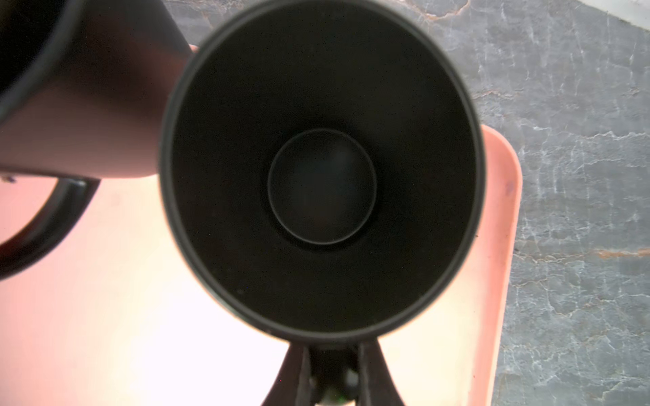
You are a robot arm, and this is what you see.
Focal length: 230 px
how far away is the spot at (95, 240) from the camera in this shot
13.8cm
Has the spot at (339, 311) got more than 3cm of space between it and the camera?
yes
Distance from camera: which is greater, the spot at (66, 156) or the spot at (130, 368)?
the spot at (130, 368)
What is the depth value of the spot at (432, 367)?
15.1cm
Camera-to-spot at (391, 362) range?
14.9cm
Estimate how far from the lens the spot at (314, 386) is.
6.2cm
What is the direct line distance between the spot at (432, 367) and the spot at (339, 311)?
13.1cm
